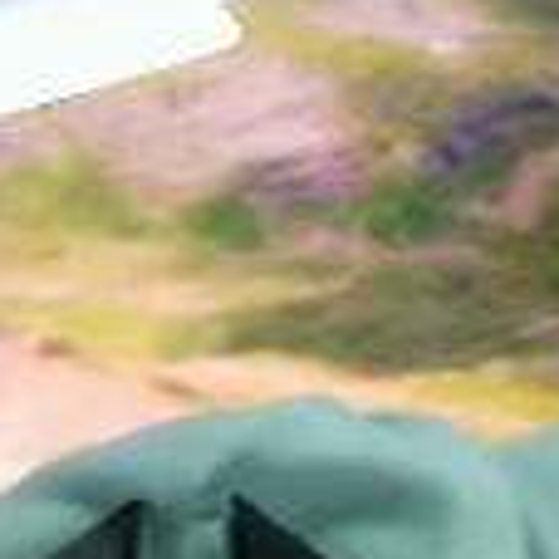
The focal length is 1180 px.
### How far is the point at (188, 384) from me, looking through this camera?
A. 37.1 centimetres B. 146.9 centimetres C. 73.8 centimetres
C

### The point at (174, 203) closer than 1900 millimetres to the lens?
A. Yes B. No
A

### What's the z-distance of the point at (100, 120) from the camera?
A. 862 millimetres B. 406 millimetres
A

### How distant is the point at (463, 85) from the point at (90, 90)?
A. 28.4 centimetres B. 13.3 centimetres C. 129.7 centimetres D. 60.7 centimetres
A

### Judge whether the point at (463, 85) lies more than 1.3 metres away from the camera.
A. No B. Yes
A

